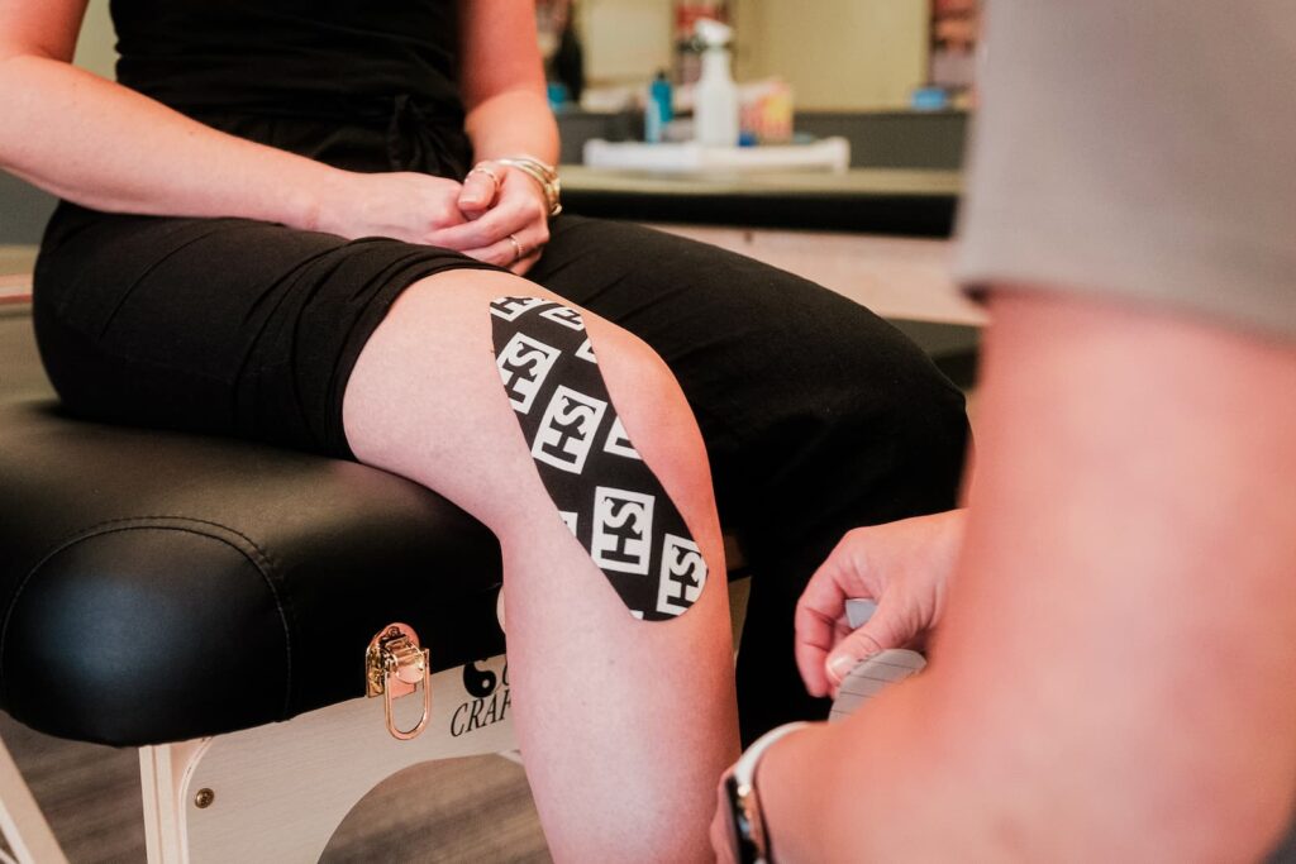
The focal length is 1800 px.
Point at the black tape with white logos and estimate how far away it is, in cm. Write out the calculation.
Position in the image: (594, 457)
Edges: (505, 297), (673, 615)
Size in pixels = √((673 − 505)² + (615 − 297)²) = 360 px
True size ≈ 19.2 cm
Depth = focal length × true size / size in pixels = 1800 × 19.2 / 360 = 96.0 cm
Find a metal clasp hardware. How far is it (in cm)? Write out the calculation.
Position in the image: (398, 673)
Edges: (390, 625), (409, 740)
Size in pixels = √((409 − 390)² + (740 − 625)²) = 117 px
True size ≈ 6.6 cm
Depth = focal length × true size / size in pixels = 1800 × 6.6 / 117 = 101.5 cm
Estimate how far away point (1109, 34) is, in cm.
66.8
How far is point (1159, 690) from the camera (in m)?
0.669
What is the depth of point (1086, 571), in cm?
67.3
